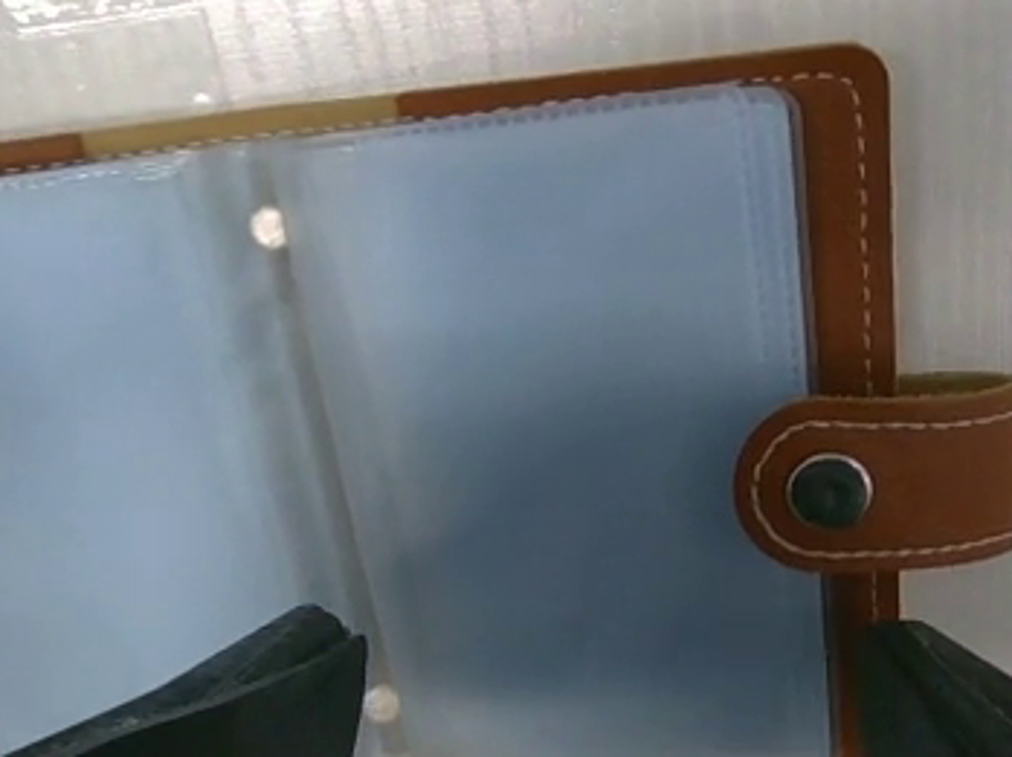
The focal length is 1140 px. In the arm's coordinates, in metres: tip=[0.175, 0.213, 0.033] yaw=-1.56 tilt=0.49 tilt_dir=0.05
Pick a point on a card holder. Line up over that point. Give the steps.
Card holder: at (430, 363)
Going straight down, the gripper lands at: (609, 593)
Offset right in the image ≈ -0.025 m
Offset up in the image ≈ 0.033 m
Image right, in the arm's axes = (cos(yaw), sin(yaw)) = (cos(-1.56), sin(-1.56)) = (0.011, -1.000)
Image up, in the arm's axes = (-sin(yaw), cos(yaw)) = (1.000, 0.011)
Move = offset right × image right + offset up × image up = -0.025 × (0.011, -1.000) + 0.033 × (1.000, 0.011) = (0.033, 0.025) m
Goal = tip + move = (0.175, 0.213) + (0.033, 0.025) = (0.208, 0.238) m
Distance to move = √(0.033² + 0.025²) = 0.041 m
Lined up before the move (within 0.02 m)? 0.041 ≥ 0.02, so no
